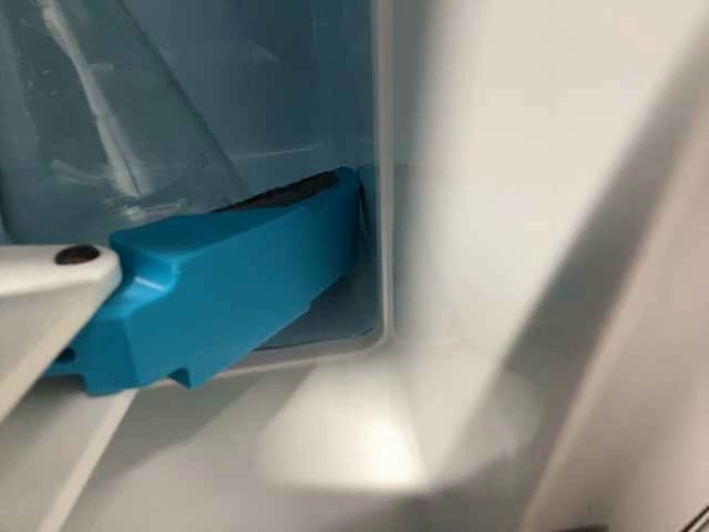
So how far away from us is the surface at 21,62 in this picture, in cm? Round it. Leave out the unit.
20

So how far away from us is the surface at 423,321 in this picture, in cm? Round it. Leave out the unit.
10

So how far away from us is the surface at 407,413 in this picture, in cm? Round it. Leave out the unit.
13

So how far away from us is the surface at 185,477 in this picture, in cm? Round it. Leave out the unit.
13

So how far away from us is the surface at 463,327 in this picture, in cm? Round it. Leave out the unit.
8

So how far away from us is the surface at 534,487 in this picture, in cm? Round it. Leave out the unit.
6

